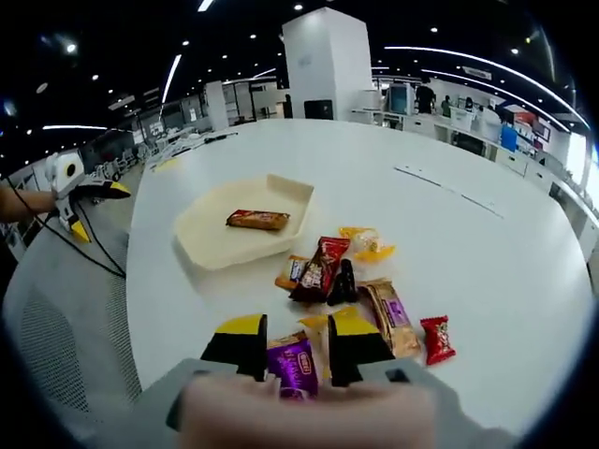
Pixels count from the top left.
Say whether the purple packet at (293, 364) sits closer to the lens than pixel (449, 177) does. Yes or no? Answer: Yes.
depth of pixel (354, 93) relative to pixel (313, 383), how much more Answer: 237.0 cm.
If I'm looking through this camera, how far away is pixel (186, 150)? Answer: 93.5 cm.
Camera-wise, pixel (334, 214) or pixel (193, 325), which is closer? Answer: Pixel (193, 325).
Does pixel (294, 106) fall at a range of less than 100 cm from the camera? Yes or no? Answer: No.
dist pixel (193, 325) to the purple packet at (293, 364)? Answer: 10.8 cm.
